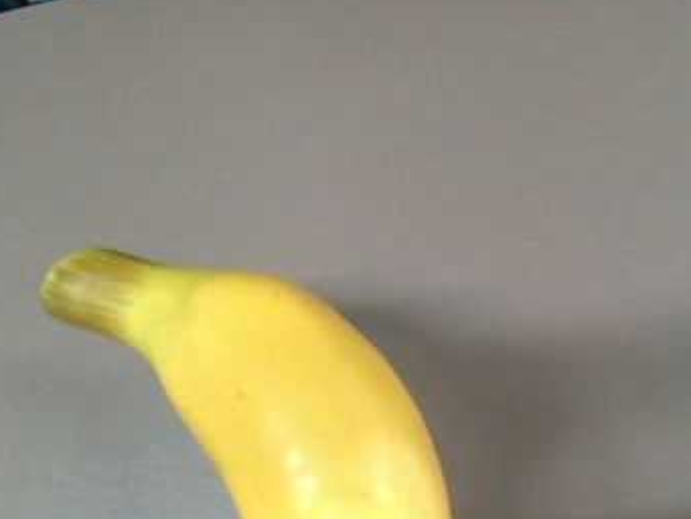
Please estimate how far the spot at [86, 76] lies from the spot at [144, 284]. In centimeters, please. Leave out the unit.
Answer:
14.5
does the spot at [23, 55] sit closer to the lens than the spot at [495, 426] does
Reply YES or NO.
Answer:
NO
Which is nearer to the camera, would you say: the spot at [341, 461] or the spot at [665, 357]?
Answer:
spot at [341, 461]
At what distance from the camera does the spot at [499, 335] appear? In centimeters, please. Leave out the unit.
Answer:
23.4
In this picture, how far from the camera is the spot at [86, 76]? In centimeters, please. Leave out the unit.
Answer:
27.6
